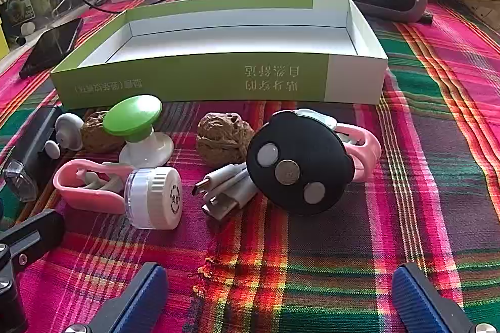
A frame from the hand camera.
Left or right: which way does the shallow green-and-white cardboard box at x=190, y=58 travel to reach the round black toy in this shot?
right
For reaching the green-capped plastic knob, does the shallow green-and-white cardboard box at x=190, y=58 go up or down in the picture?
down
the spot where the green-capped plastic knob at x=131, y=119 is: what camera-relative move (left/right, up/down, forward/back) gets the round black toy at x=297, y=160 there? Round it.
left: 3 in, up: 1 in, forward: 1 in
Is the round black toy narrow enough to go between the gripper's fingers at their full opening of 0.8 in?
no
